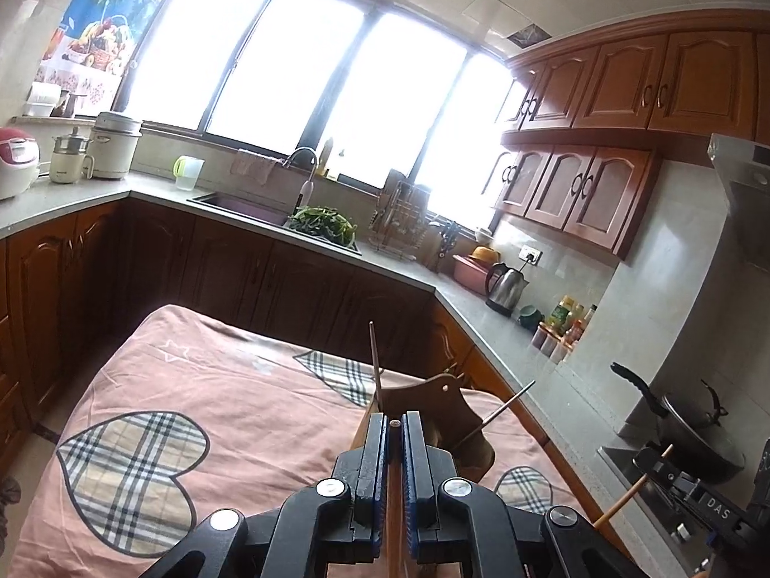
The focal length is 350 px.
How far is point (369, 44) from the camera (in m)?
1.543
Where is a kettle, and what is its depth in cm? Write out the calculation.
Position in the image: (505, 283)
Edges: (486, 278), (519, 297)
Size in pixels = sqrt((519 - 486)^2 + (297 - 278)^2) = 38 px
True size: about 18.9 cm
Depth = focal length * true size / size in pixels = 350 * 18.9 / 38 = 174.1 cm
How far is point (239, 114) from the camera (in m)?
1.592
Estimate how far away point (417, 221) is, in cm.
173.1
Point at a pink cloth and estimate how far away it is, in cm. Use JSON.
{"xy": [278, 430], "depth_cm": 44.3}
